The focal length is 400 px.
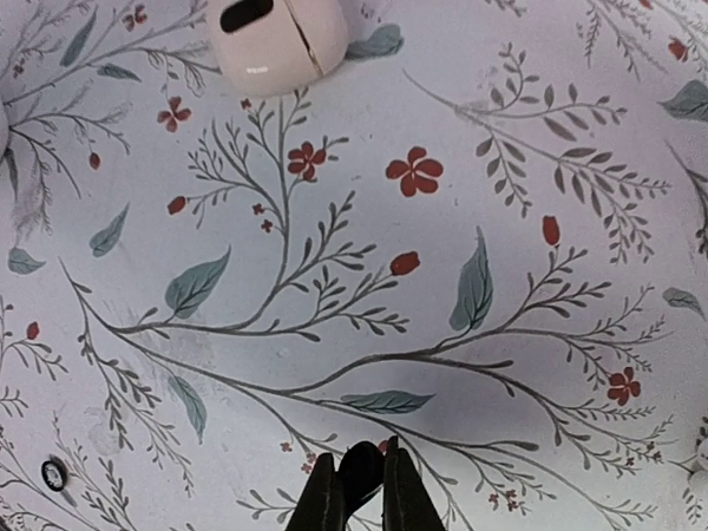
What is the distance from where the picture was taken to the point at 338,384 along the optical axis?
0.416ft

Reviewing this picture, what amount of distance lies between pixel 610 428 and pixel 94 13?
287 mm

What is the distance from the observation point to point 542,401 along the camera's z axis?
11.9 centimetres

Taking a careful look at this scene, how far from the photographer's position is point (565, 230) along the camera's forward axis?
119 mm

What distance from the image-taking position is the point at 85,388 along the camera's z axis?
140 mm

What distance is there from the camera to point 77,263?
0.461 feet

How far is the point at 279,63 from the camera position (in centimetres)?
11.0

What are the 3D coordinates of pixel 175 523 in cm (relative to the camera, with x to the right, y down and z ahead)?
(-7.6, 10.9, 13.5)

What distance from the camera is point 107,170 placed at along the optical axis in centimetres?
13.9

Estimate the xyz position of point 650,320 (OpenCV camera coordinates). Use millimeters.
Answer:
(104, 20, 114)

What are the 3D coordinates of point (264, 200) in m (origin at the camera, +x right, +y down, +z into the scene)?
(-0.030, -0.022, 0.130)

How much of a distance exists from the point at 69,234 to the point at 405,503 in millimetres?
161

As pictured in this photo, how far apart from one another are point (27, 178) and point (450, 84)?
19.1 cm

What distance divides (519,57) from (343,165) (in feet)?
0.244

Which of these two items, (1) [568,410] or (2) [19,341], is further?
(2) [19,341]

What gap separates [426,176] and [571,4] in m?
0.096

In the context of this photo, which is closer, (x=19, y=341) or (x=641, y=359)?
(x=641, y=359)

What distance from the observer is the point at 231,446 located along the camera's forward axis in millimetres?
131

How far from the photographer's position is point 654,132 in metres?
0.114

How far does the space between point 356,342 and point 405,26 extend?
0.364 ft

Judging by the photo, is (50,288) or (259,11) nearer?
(259,11)
